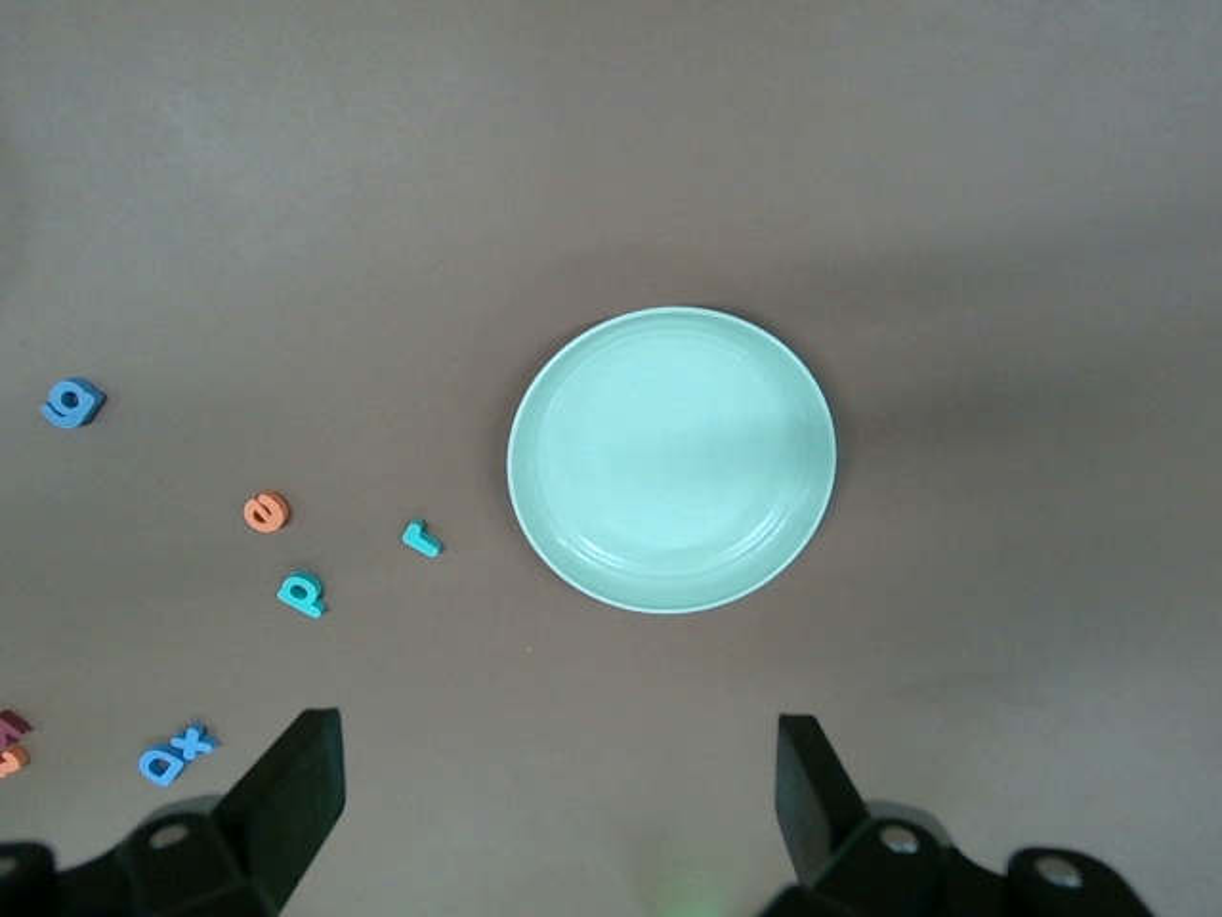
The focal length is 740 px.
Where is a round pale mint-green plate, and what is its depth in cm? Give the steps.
Position in the image: (673, 440)
Edges: (508, 459), (835, 459)
Span in pixels = 835 − 508 = 327 px
Physical span ≈ 19.7 cm
Depth = focal length × physical span ÷ span in pixels = 740 × 19.7 ÷ 327 = 44.6 cm
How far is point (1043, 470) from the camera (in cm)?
47.6
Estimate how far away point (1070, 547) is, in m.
0.495
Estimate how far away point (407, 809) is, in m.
0.578
